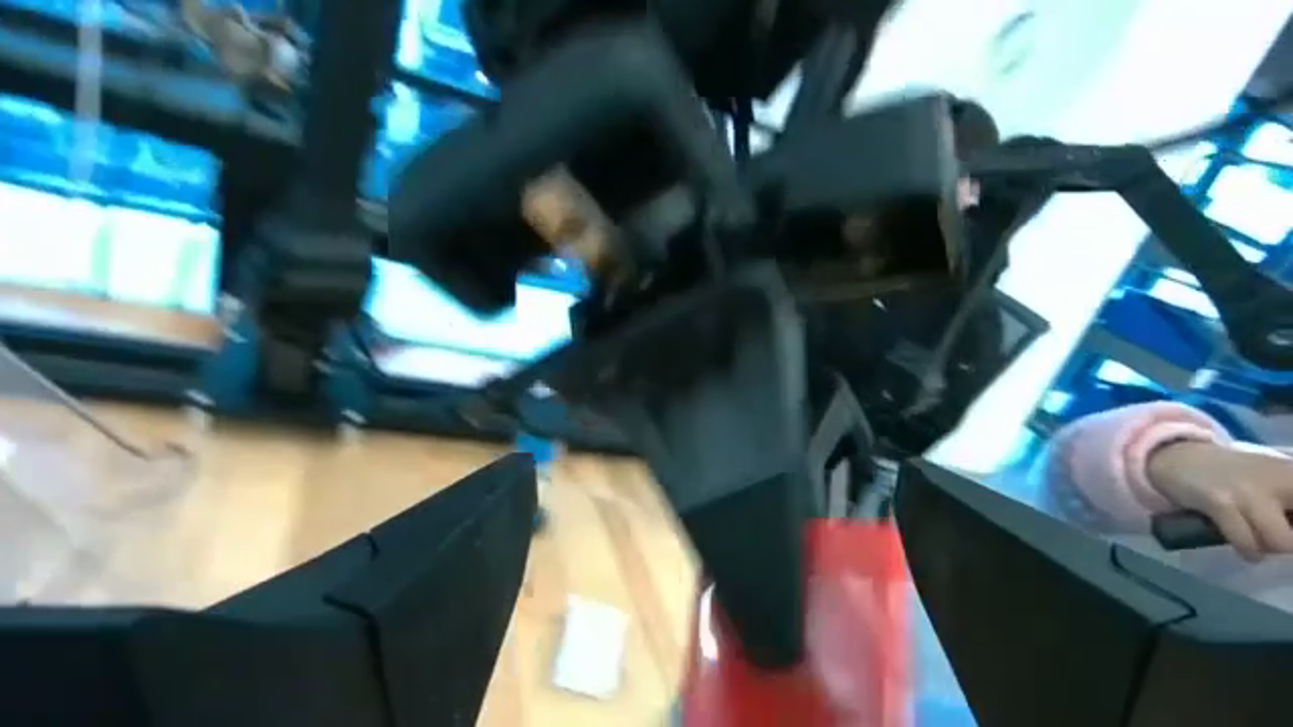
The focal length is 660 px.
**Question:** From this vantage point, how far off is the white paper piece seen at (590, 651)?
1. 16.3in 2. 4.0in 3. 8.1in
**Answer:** 1

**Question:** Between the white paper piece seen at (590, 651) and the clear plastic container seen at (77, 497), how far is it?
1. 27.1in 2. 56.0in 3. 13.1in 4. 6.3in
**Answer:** 3

